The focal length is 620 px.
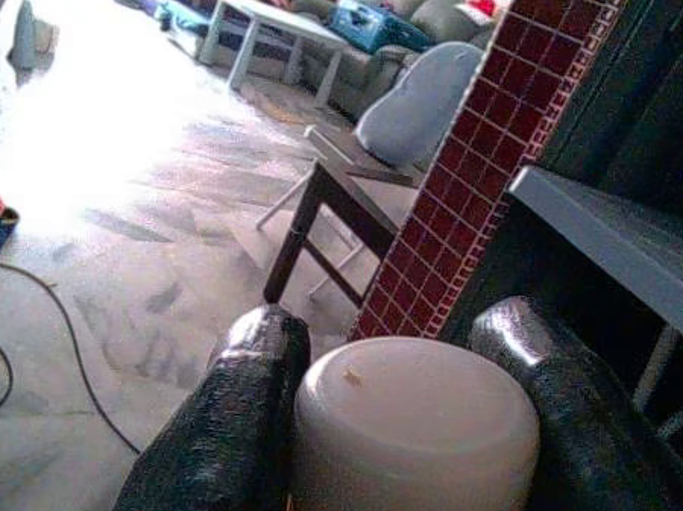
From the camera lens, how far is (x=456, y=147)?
88.4cm

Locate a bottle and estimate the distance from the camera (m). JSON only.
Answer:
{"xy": [409, 487], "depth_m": 0.062}

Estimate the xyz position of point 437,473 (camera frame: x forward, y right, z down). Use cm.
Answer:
(6.2, 1.0, 2.2)

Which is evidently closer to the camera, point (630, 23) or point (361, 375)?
point (361, 375)

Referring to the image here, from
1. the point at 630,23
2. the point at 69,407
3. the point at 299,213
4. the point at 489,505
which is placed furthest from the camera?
the point at 299,213

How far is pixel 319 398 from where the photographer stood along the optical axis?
70mm

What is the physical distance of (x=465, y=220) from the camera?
2.848 ft

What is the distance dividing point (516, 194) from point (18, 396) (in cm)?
84.8

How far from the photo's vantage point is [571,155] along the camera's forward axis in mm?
796

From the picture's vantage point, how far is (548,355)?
0.256ft

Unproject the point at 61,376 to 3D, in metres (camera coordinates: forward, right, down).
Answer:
(1.077, -0.496, 0.216)

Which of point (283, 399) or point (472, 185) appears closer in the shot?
point (283, 399)

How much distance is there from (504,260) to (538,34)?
29.5cm

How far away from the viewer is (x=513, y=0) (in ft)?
2.627

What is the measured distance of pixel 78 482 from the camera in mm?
921

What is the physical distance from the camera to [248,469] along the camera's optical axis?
0.059 metres

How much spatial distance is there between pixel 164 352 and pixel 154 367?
2.05 inches

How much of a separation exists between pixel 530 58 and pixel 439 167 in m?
0.196
